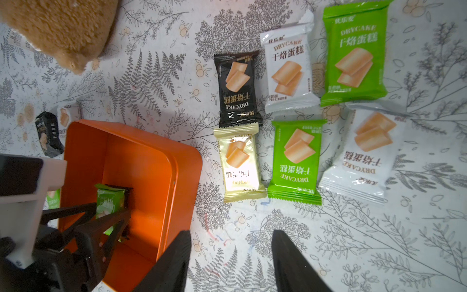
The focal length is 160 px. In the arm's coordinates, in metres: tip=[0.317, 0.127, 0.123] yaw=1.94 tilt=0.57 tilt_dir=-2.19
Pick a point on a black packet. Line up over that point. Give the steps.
Black packet: pixel (239, 110)
Where the gripper would land: (259, 195)
Error right in the picture: about -0.023 m
Error up in the picture: about 0.089 m
Picture right, in the arm's axes = (cos(yaw), sin(yaw)) = (cos(1.94), sin(1.94)) = (-0.361, 0.933)
Picture up, in the arm's axes = (-sin(yaw), cos(yaw)) = (-0.933, -0.361)
Move = error right * picture right + error up * picture up = -0.023 * (-0.361, 0.933) + 0.089 * (-0.933, -0.361) = (-0.075, -0.054) m
New position = tip + move = (0.317, 0.127) + (-0.075, -0.054) = (0.242, 0.073) m
Length of the move = sqrt((-0.075)^2 + (-0.054)^2) = 0.092 m
Lined up before moving (within 0.02 m)? 0.092 >= 0.02, so no
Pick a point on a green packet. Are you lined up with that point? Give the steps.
Green packet: pixel (355, 21)
Where the gripper would land: (259, 195)
Error right in the picture: about 0.087 m
Error up in the picture: about 0.156 m
Picture right, in the arm's axes = (cos(yaw), sin(yaw)) = (cos(1.94), sin(1.94)) = (-0.361, 0.933)
Picture up, in the arm's axes = (-sin(yaw), cos(yaw)) = (-0.933, -0.361)
Move = error right * picture right + error up * picture up = 0.087 * (-0.361, 0.933) + 0.156 * (-0.933, -0.361) = (-0.177, 0.025) m
New position = tip + move = (0.317, 0.127) + (-0.177, 0.025) = (0.140, 0.152) m
Length of the move = sqrt((-0.177)^2 + 0.025^2) = 0.179 m
Lined up (within 0.02 m)? 0.179 >= 0.02, so no
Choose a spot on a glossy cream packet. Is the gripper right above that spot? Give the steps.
Glossy cream packet: pixel (236, 138)
Where the gripper would land: (259, 195)
Error right in the picture: about -0.025 m
Error up in the picture: about 0.059 m
Picture right, in the arm's axes = (cos(yaw), sin(yaw)) = (cos(1.94), sin(1.94)) = (-0.361, 0.933)
Picture up, in the arm's axes = (-sin(yaw), cos(yaw)) = (-0.933, -0.361)
Move = error right * picture right + error up * picture up = -0.025 * (-0.361, 0.933) + 0.059 * (-0.933, -0.361) = (-0.046, -0.045) m
New position = tip + move = (0.317, 0.127) + (-0.046, -0.045) = (0.271, 0.082) m
Length of the move = sqrt((-0.046)^2 + (-0.045)^2) = 0.064 m
Lined up (within 0.02 m)? 0.064 >= 0.02, so no
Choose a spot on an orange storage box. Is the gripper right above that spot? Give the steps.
Orange storage box: pixel (115, 154)
Where the gripper would land: (259, 195)
Error right in the picture: about -0.241 m
Error up in the picture: about 0.036 m
Picture right, in the arm's axes = (cos(yaw), sin(yaw)) = (cos(1.94), sin(1.94)) = (-0.361, 0.933)
Picture up, in the arm's axes = (-sin(yaw), cos(yaw)) = (-0.933, -0.361)
Move = error right * picture right + error up * picture up = -0.241 * (-0.361, 0.933) + 0.036 * (-0.933, -0.361) = (0.053, -0.238) m
New position = tip + move = (0.317, 0.127) + (0.053, -0.238) = (0.370, -0.111) m
Length of the move = sqrt(0.053^2 + (-0.238)^2) = 0.244 m
Lined up (within 0.02 m)? 0.244 >= 0.02, so no
